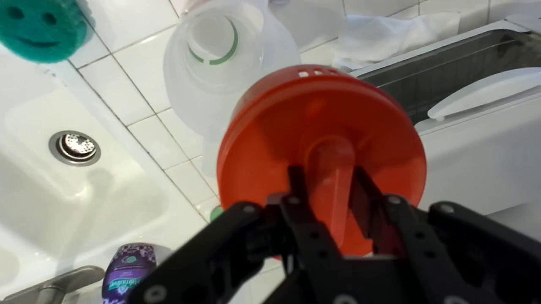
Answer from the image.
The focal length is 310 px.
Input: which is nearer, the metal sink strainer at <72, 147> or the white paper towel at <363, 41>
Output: The white paper towel
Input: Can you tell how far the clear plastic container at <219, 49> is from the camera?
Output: 428 millimetres
